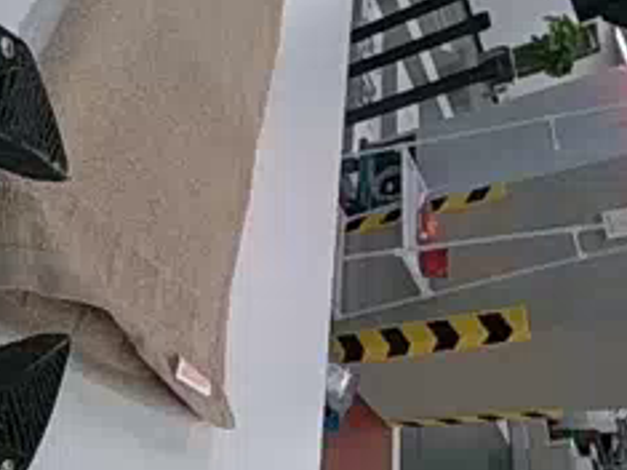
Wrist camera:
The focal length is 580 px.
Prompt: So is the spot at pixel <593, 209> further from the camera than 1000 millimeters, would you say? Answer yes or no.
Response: yes

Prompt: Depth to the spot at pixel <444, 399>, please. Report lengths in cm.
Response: 256.0 centimeters from the camera.

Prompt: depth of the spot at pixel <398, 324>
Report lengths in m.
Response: The spot at pixel <398, 324> sits about 2.297 meters away.

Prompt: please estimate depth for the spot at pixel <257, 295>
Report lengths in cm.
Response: Looks like 40.0 centimeters.

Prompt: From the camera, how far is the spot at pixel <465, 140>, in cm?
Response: That's 277.7 centimeters.

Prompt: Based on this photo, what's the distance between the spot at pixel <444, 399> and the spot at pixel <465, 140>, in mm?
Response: approx 1190 millimeters

